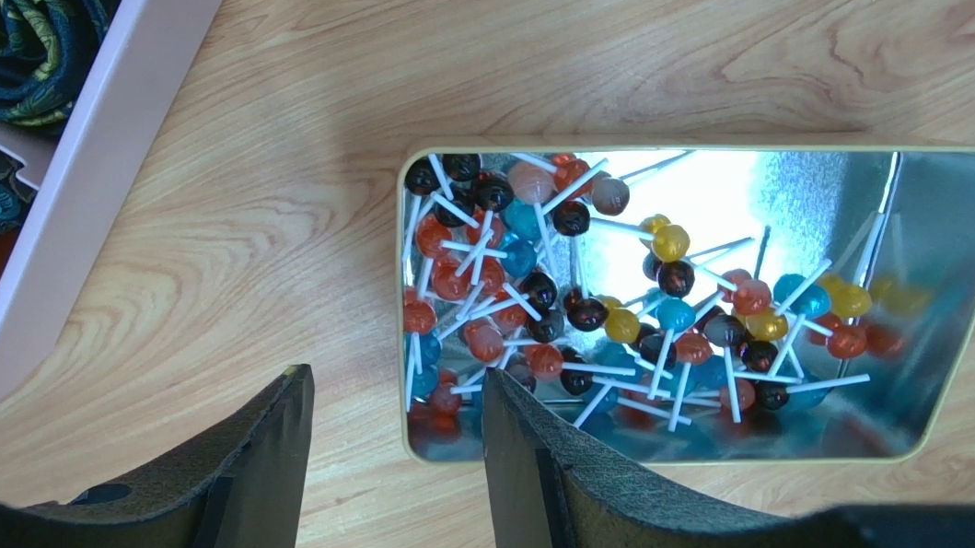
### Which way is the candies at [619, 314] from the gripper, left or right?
right

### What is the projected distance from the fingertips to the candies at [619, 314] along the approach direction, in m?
0.071 meters

